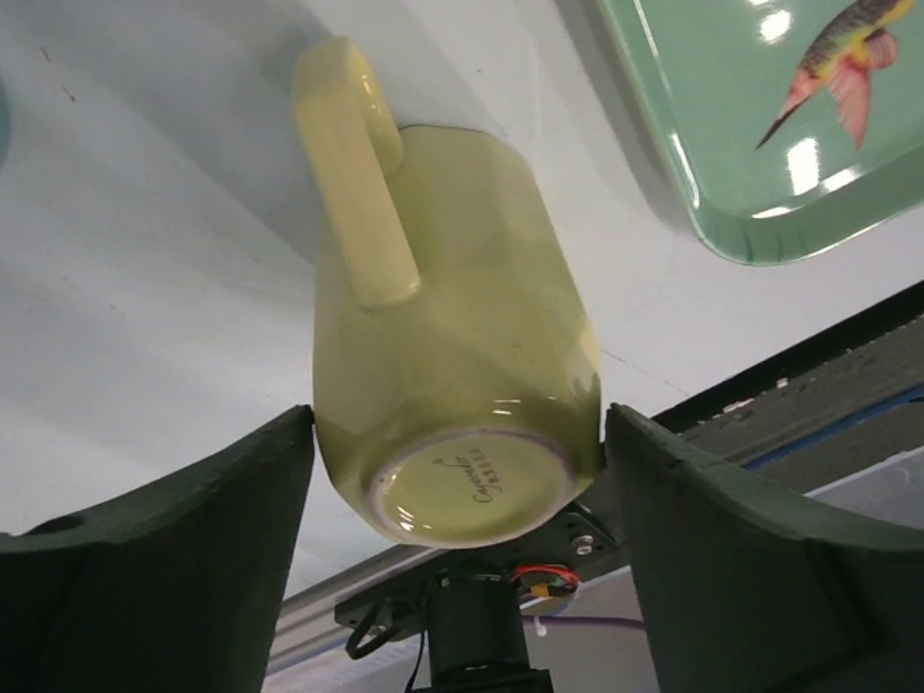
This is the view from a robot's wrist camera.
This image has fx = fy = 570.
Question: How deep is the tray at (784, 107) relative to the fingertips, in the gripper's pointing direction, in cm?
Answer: 10.2 cm

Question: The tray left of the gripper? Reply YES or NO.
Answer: NO

